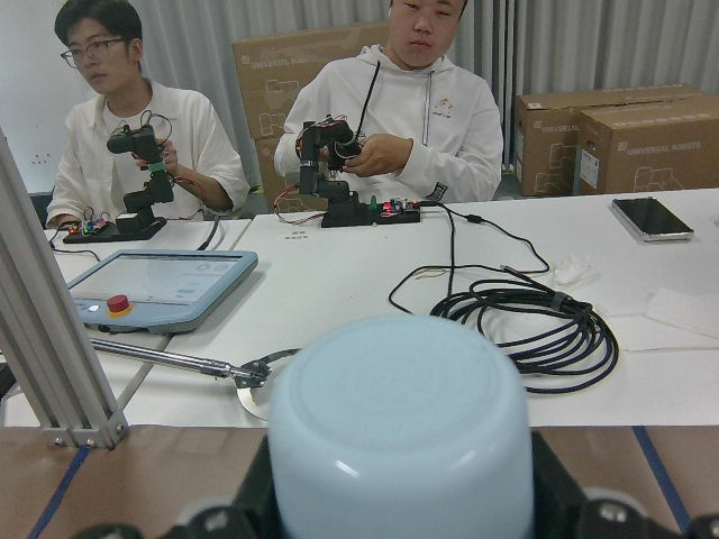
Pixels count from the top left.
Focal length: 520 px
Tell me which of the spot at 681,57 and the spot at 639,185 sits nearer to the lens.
spot at 639,185
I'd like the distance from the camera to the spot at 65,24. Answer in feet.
4.0
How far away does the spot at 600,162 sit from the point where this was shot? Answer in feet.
8.0
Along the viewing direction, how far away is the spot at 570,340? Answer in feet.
2.1
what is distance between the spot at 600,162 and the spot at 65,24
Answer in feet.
7.2
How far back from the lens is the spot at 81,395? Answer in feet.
1.4
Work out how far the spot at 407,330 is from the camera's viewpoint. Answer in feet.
0.4
